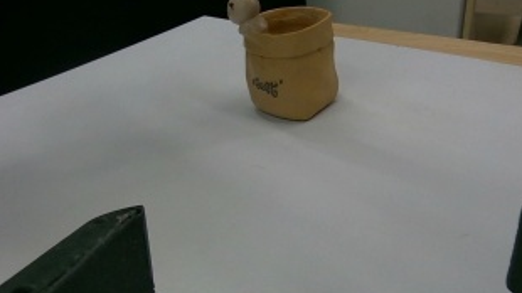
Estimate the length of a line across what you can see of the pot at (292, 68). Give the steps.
Physical size: about 7.7 cm
Edges: (244, 59), (334, 50)
Apparent size = sqrt((334 - 244)^2 + (59 - 50)^2) = 90 px
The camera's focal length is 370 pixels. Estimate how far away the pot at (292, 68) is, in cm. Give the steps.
Depth = focal length * physical size / apparent size = 370 * 7.7 / 90 = 31.7 cm
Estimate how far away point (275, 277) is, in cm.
20.0
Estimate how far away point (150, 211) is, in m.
0.262
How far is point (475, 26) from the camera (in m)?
1.347
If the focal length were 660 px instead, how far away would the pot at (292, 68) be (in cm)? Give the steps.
Depth = focal length * physical size / apparent size = 660 * 7.7 / 90 = 56.5 cm
